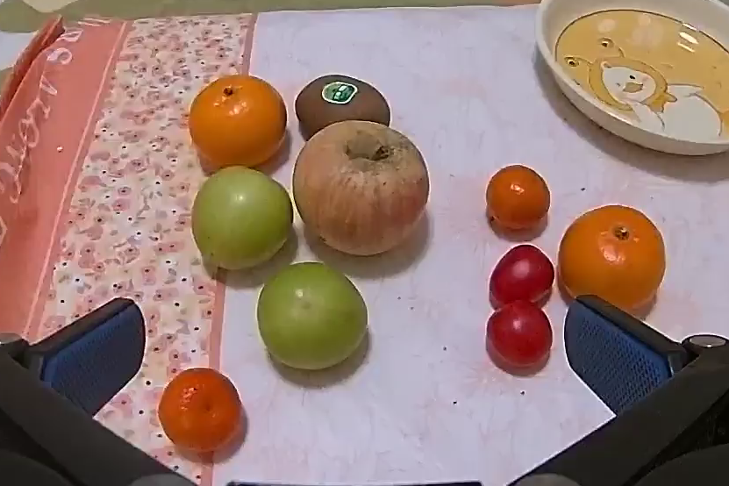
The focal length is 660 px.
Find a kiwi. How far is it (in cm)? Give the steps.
Location: (333, 97)
Edges: (294, 110), (383, 96)
Span in pixels = √((383 − 294)² + (110 − 96)²) = 90 px
Actual span ≈ 5.6 cm
Distance = focal length × actual span / span in pixels = 660 × 5.6 / 90 = 41.1 cm
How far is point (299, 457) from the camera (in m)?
0.285
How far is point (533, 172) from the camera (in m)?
0.365
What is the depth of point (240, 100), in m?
0.390
